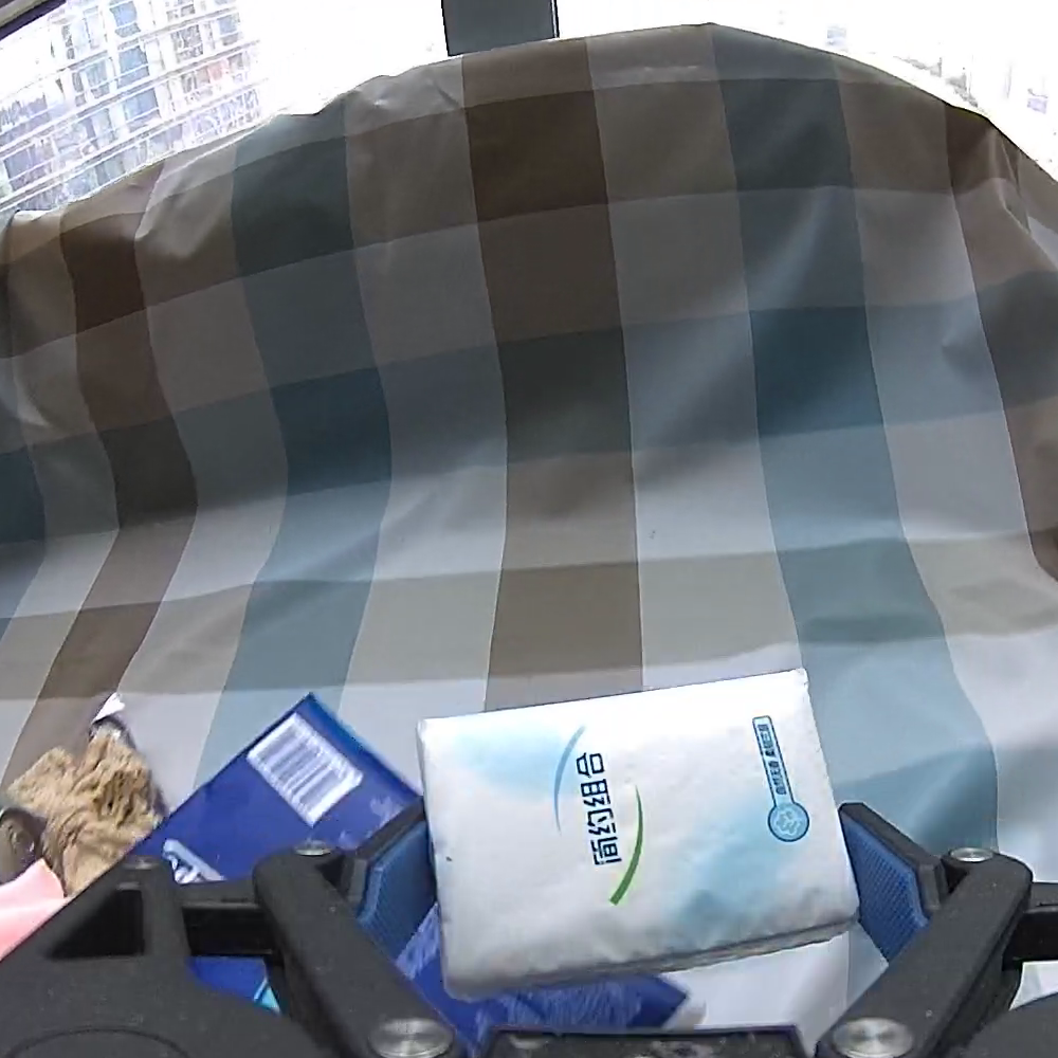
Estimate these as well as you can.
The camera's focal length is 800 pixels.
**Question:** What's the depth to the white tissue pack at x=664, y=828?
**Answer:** 4.7 inches.

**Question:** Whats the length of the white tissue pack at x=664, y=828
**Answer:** 2.5 inches.

